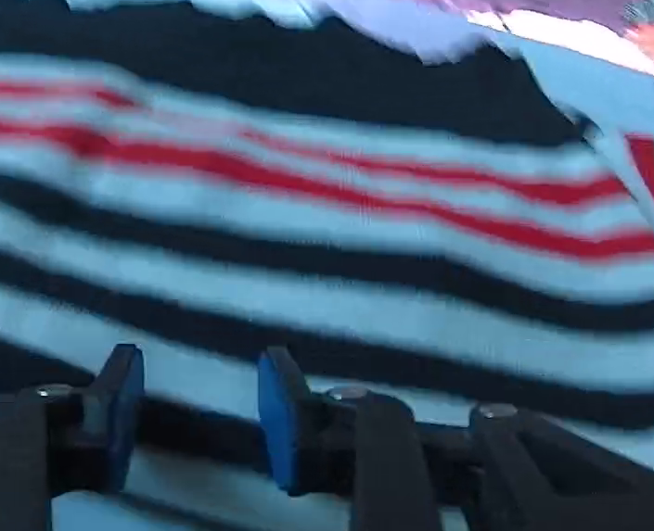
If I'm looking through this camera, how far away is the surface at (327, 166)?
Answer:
9.8 inches.
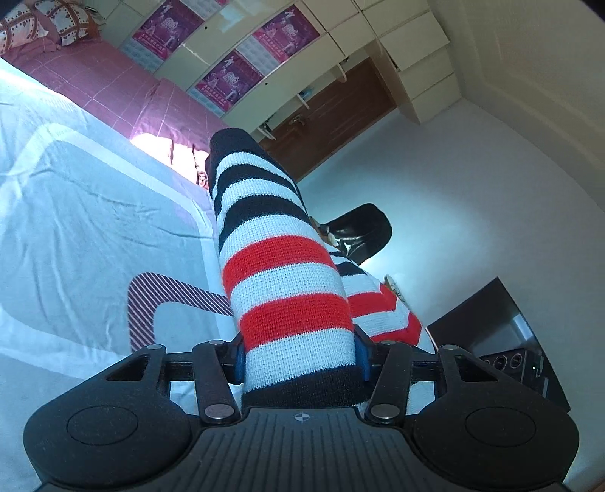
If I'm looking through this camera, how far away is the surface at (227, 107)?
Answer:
86.0 inches.
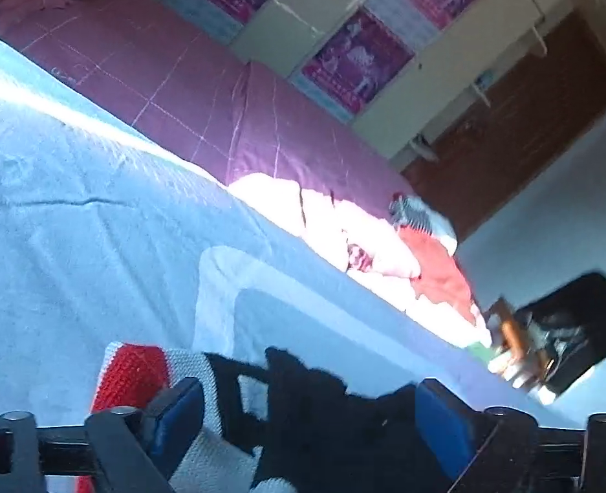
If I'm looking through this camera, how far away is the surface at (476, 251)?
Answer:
141.3 inches.
